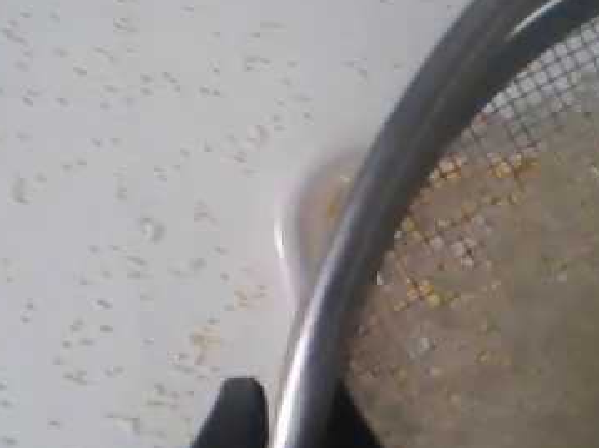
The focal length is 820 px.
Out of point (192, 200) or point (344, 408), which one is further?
point (192, 200)

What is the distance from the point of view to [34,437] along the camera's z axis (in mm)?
226

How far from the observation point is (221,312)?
0.24 meters

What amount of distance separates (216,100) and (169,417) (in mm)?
94

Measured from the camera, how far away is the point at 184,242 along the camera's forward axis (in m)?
0.24

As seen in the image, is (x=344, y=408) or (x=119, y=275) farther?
(x=119, y=275)

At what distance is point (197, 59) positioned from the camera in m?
0.25

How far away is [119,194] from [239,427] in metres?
0.15

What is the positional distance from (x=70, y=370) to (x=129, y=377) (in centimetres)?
1.6

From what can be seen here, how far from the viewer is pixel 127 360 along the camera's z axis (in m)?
0.23

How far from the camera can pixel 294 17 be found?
25.4cm

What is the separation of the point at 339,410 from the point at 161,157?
0.15m

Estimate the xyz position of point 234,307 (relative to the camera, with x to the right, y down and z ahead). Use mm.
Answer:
(-19, 24, 237)

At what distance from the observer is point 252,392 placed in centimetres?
11.0

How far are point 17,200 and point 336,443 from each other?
165 millimetres

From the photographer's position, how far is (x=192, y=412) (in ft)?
0.77

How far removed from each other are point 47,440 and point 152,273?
0.178 ft

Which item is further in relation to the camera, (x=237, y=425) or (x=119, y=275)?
(x=119, y=275)

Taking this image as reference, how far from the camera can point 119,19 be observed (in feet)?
0.80

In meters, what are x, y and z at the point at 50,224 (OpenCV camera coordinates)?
(-0.071, 0.000, 0.234)

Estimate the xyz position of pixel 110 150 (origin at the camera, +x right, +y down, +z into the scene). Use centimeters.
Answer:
(-5.5, -2.2, 24.0)
